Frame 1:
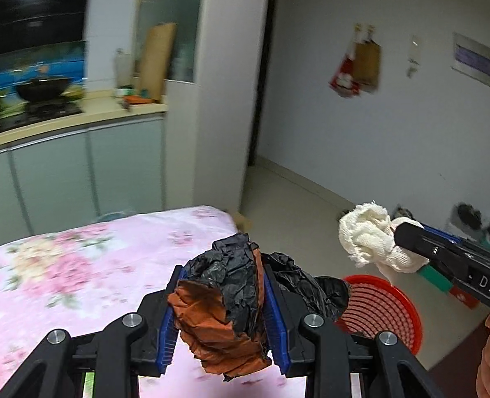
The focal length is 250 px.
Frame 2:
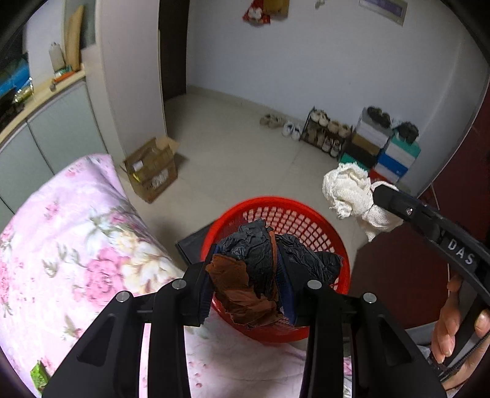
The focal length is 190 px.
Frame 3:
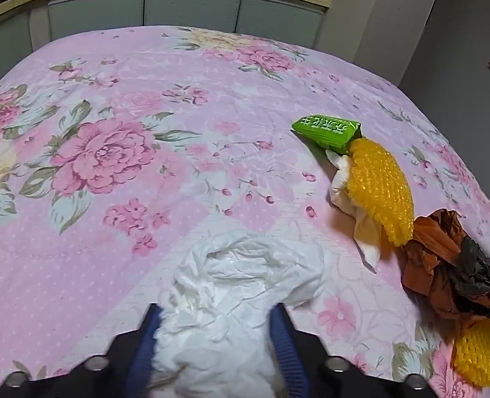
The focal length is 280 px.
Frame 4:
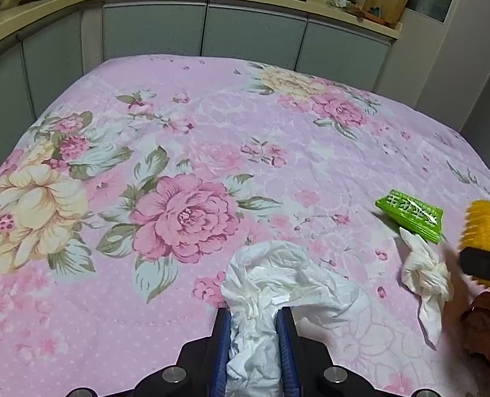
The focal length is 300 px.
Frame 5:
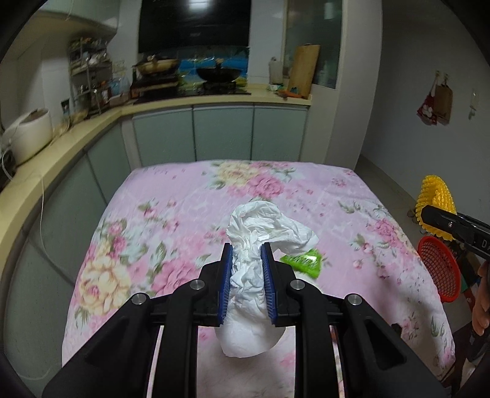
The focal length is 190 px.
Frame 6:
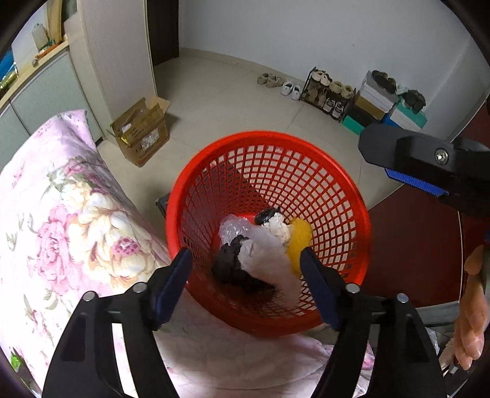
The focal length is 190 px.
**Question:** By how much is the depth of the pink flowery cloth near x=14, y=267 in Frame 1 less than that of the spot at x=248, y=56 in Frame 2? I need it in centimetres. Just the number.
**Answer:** 114.9

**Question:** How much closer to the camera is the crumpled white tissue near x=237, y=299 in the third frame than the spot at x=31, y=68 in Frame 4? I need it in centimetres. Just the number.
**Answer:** 44.3

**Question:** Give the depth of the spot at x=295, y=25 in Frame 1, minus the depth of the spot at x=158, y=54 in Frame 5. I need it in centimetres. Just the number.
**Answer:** 87.1

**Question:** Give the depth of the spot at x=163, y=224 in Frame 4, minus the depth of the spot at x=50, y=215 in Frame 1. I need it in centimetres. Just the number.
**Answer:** -71.5

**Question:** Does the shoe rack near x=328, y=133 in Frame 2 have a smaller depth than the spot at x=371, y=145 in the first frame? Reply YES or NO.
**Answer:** YES

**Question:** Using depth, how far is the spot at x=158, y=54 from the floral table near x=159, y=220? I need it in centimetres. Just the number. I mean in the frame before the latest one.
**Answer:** 149.9

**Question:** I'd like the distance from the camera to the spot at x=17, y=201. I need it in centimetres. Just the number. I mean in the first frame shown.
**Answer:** 76.4

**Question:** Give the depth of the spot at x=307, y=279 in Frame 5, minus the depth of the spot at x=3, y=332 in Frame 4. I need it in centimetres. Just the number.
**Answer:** 11.8

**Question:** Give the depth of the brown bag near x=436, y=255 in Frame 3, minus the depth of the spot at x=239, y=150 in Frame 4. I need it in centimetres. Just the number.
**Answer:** -13.0

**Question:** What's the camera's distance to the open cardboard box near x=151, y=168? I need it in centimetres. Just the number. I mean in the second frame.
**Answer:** 89.9

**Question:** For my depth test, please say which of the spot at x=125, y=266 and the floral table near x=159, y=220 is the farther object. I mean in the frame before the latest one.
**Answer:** floral table near x=159, y=220

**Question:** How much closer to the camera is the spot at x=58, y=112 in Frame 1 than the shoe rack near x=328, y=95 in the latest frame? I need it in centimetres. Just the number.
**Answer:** 34.6

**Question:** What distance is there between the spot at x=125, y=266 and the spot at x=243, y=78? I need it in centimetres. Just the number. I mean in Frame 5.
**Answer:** 160.2

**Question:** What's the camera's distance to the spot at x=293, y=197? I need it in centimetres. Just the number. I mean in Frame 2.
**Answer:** 118.7

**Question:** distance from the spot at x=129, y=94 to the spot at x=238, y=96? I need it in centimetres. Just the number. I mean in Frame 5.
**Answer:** 88.8

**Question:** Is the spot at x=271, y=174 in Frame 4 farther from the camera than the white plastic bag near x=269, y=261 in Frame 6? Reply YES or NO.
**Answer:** YES

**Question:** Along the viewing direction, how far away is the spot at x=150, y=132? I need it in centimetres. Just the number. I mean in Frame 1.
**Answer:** 113.2

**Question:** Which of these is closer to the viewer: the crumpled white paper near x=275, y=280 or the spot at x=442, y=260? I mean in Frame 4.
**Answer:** crumpled white paper near x=275, y=280

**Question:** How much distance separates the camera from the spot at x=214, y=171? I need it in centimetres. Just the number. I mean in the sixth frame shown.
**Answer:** 21.0

